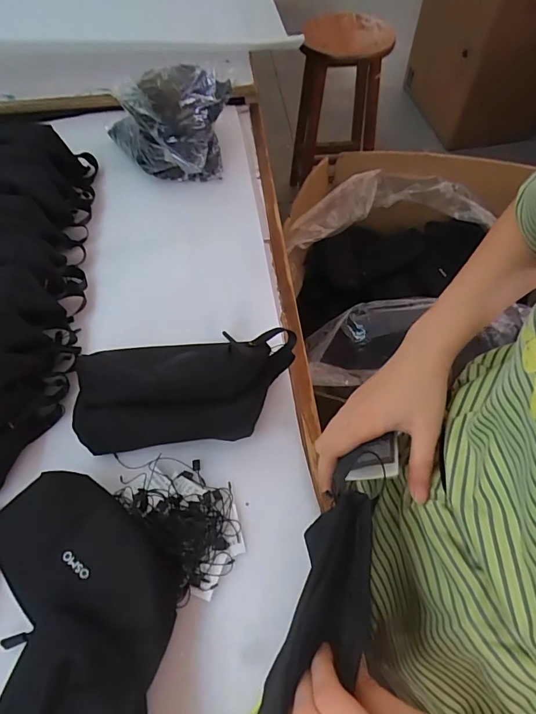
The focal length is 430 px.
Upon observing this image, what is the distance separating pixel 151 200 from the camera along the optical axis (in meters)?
0.580

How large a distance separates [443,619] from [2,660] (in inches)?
12.99

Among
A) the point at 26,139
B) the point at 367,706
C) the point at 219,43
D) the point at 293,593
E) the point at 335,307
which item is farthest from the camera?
the point at 335,307

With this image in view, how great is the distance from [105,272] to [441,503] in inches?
18.04

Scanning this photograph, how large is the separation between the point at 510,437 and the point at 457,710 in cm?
22.1

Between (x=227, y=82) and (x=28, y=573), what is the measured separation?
642mm

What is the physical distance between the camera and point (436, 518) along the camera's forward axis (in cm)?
32.3

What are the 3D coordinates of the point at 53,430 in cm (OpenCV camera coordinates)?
(-21.6, 7.5, 43.1)

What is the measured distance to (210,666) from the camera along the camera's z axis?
0.328 meters

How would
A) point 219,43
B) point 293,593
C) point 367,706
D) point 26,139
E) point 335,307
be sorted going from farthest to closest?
point 335,307, point 219,43, point 26,139, point 293,593, point 367,706

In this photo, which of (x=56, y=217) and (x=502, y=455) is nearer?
(x=502, y=455)

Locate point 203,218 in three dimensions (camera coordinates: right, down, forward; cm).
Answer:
(-8.6, -18.6, 57.5)

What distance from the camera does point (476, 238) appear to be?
105.4 cm

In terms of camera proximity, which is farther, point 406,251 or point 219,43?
point 406,251

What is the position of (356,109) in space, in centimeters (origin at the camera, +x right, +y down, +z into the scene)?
(32.6, -91.3, 157.8)

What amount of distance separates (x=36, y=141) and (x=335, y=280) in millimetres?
667

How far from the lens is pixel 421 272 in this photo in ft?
3.478

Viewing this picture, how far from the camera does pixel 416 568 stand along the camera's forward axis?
0.333 metres

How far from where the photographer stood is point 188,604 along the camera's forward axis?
349 mm

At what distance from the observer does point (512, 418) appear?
10.20 inches

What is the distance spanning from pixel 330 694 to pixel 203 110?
0.636 meters

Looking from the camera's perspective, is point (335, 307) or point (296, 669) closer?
point (296, 669)

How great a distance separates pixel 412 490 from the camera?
1.109 ft
